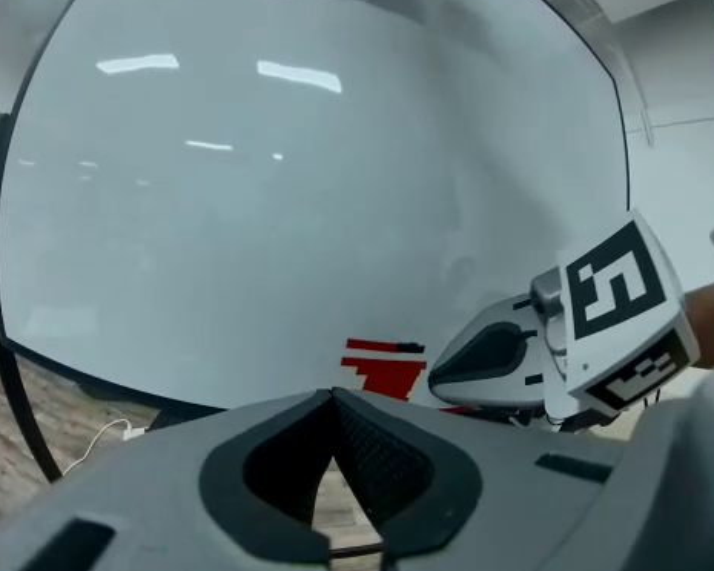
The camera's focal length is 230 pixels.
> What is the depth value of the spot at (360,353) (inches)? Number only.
9
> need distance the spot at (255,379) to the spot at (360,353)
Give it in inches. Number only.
4
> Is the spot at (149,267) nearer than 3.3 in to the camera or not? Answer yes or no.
No.
